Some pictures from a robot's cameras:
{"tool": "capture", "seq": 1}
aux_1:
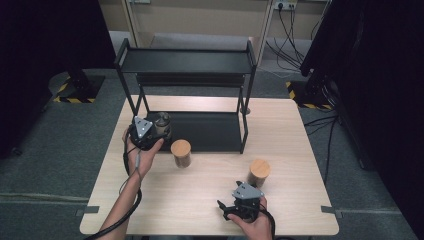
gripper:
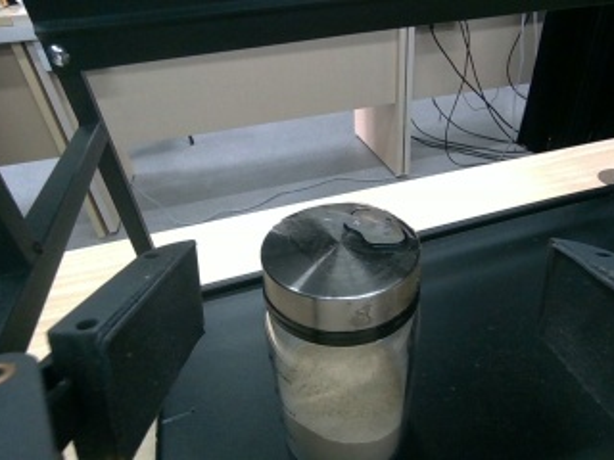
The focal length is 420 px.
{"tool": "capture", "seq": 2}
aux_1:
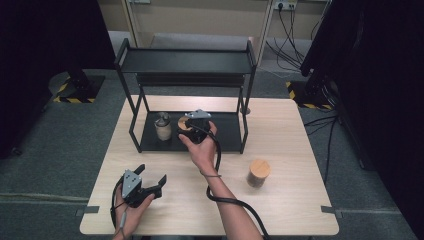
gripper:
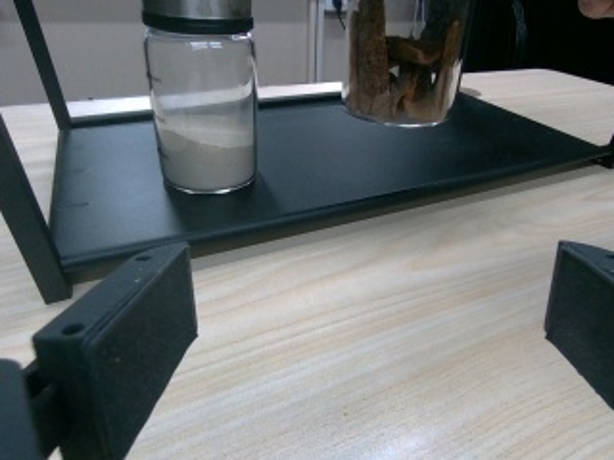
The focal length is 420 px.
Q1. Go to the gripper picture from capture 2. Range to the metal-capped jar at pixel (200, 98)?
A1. 0.7 ft.

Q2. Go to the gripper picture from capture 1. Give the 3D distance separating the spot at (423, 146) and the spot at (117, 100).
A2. 4.4 ft.

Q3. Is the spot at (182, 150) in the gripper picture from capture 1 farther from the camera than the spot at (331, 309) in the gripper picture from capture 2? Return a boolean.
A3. True

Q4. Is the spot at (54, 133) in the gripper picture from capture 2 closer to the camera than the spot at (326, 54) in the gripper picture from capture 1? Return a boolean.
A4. True

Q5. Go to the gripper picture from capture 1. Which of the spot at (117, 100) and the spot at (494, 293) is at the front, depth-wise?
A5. The spot at (494, 293).

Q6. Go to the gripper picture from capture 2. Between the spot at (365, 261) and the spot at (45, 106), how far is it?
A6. 1.2 ft.

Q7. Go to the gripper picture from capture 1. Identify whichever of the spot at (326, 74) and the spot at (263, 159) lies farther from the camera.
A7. The spot at (263, 159).

